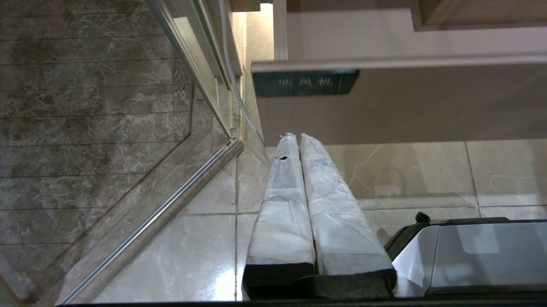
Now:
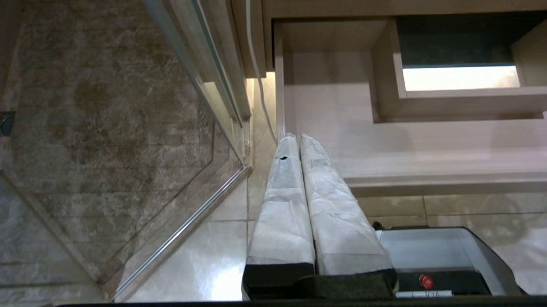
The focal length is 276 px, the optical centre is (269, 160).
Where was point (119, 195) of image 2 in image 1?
[64, 181]
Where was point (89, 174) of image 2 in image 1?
[26, 153]
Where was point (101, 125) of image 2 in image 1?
[45, 90]
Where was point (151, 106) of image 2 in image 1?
[112, 66]
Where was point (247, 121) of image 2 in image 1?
[236, 82]
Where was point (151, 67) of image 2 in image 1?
[113, 17]
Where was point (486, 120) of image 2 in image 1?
out of view
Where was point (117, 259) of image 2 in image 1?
[58, 267]
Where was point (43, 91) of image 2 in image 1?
out of view
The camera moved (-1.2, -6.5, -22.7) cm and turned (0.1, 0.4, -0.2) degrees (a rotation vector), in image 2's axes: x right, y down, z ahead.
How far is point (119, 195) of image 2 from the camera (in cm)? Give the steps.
Match in image 1: (64, 181)
Lens distortion: small
With the camera's turn undone = (64, 181) rotated by (-0.1, -0.4, 0.2) degrees = (61, 181)
Shift in x = 61 - 119 = -58 px
Pixels from centre = 61 - 269 = -208 px
Depth = (focal length * move right - pixels from centre * move ahead) / shift = (276 * (-1.2) - (-208) * (-22.7)) / (-58) = (-331.2 - 4721.6) / (-58) = -5052.8 / (-58) = 87.1 cm
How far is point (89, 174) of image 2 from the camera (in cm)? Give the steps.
Match in image 1: (26, 153)
Lens distortion: small
With the camera's turn undone = (26, 153) rotated by (-0.1, -0.4, 0.2) degrees = (23, 153)
Shift in x = 23 - 89 = -66 px
Pixels from centre = 23 - 269 = -246 px
Depth = (focal length * move right - pixels from centre * move ahead) / shift = (276 * (-1.2) - (-246) * (-22.7)) / (-66) = (-331.2 - 5584.2) / (-66) = -5915.4 / (-66) = 89.6 cm
